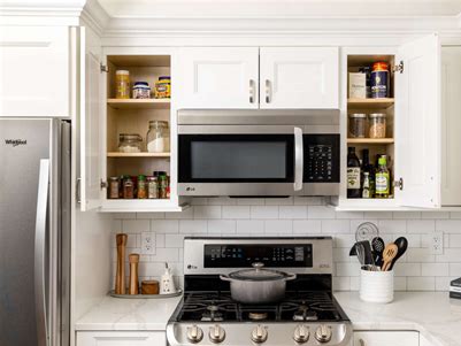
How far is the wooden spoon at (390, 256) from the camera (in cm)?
258.4
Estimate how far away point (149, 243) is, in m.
2.852
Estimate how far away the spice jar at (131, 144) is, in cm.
265.8
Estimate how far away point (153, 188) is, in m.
2.615
